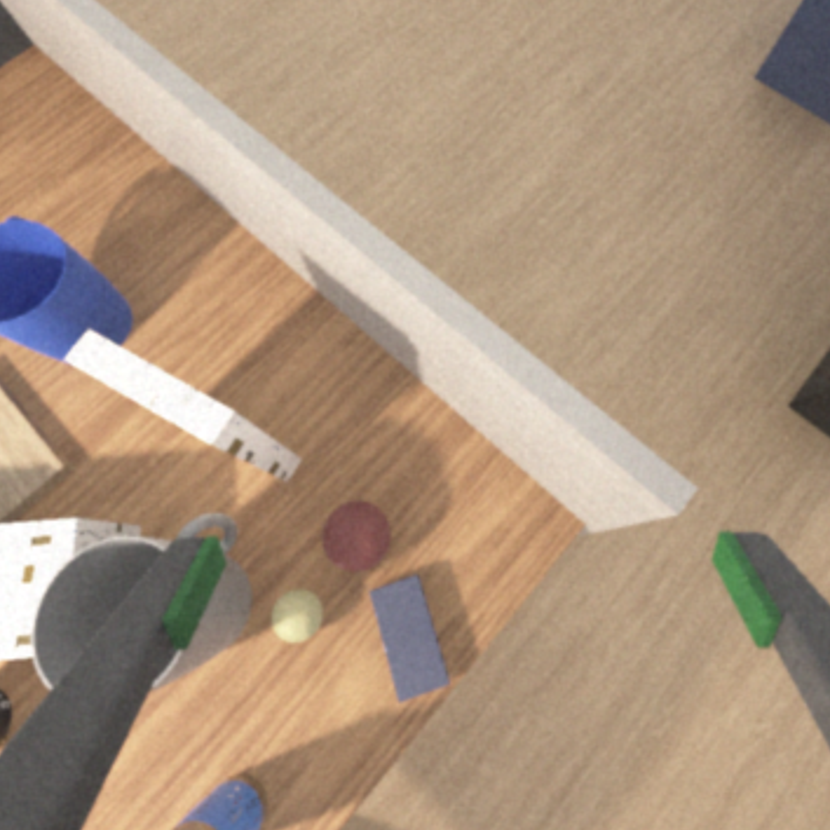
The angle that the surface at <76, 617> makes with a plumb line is 1°.
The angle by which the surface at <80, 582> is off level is 89°.
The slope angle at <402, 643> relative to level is 0°.
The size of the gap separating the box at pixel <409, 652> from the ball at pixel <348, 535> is 17mm.
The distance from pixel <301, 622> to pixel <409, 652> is 88mm.
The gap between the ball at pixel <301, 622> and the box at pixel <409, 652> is 40mm.
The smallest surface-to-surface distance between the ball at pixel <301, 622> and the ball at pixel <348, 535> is 29mm.
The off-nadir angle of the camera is 15°.
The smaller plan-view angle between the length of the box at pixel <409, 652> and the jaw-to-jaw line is 72°.
